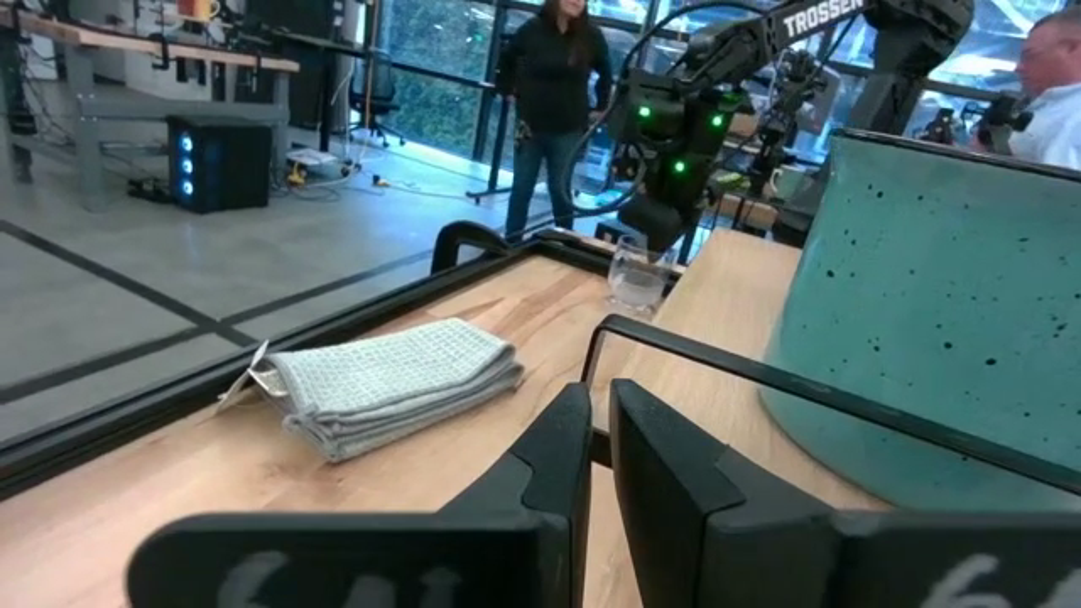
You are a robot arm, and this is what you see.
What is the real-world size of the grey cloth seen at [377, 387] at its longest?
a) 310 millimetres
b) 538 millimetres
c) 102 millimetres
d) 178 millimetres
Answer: d
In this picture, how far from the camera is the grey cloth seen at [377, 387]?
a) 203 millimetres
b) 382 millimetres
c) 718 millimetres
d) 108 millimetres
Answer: b
